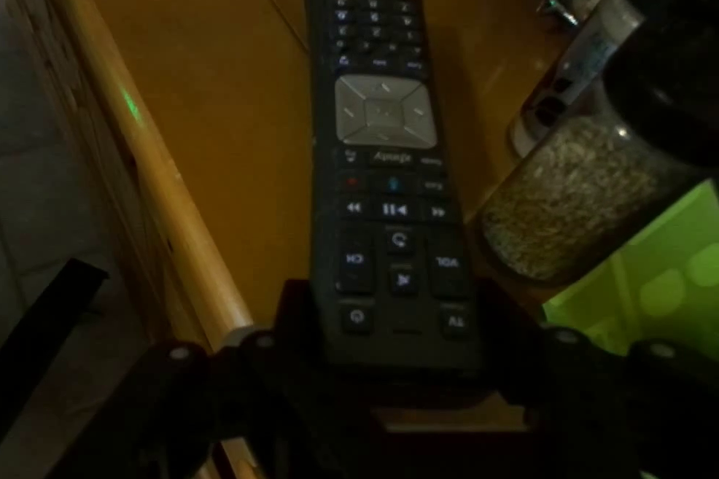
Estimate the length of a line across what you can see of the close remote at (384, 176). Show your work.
Actual size: about 4.2 cm
Edge pixels: (313, 185), (446, 169)
Size in pixels = sqrt((446 - 313)^2 + (185 - 169)^2) = 134 px
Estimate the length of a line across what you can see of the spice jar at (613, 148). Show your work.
Actual size: about 4.0 cm
Edge pixels: (570, 110), (674, 201)
Size in pixels = sqrt((674 - 570)^2 + (201 - 110)^2) = 138 px
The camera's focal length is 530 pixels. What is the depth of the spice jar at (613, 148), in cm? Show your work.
Distance = focal length * actual size / size in pixels = 530 * 4.0 / 138 = 15.4 cm
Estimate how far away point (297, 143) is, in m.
0.229
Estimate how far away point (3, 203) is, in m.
1.054
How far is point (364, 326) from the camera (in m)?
0.140
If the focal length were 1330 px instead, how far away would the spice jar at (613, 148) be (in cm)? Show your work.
Distance = focal length * actual size / size in pixels = 1330 * 4.0 / 138 = 38.6 cm
